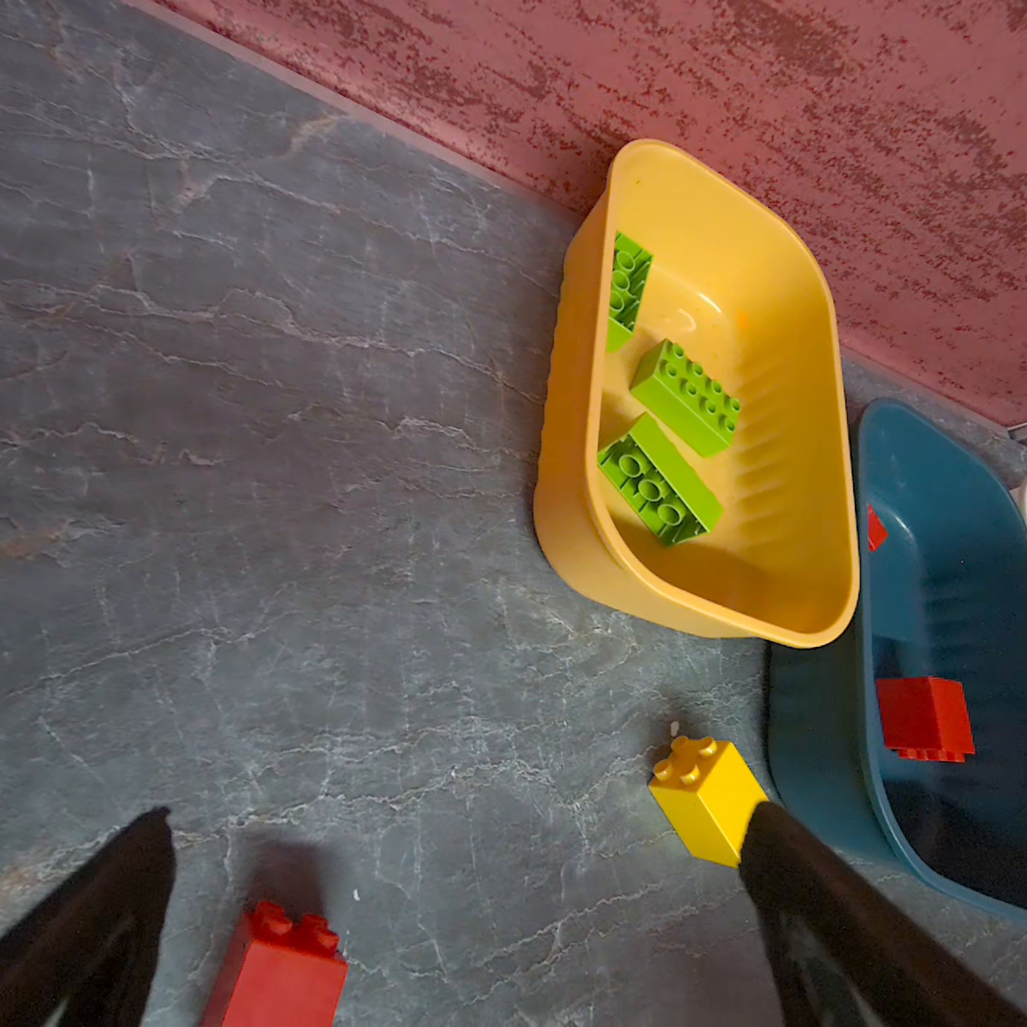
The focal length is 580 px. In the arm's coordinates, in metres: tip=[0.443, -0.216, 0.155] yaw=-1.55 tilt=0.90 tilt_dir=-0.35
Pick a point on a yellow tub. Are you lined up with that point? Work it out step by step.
Yellow tub: pixel (569, 497)
Spot straight below the gripper: (294, 788)
Gap right in the picture ≈ 0.098 m
Gap up in the picture ≈ 0.107 m
Picture right, in the arm's axes = (cos(yaw), sin(yaw)) = (cos(-1.55), sin(-1.55)) = (0.021, -1.000)
Picture up, in the arm's axes = (-sin(yaw), cos(yaw)) = (1.000, 0.021)
Move = gap right × picture right + gap up × picture up = 0.098 × (0.021, -1.000) + 0.107 × (1.000, 0.021) = (0.109, -0.096) m
Target = tip + move = (0.443, -0.216) + (0.109, -0.096) = (0.552, -0.312) m
Length of the move = √(0.109² + (-0.096)²) = 0.145 m
Lined up (within 0.02 m)? 0.145 ≥ 0.02, so no
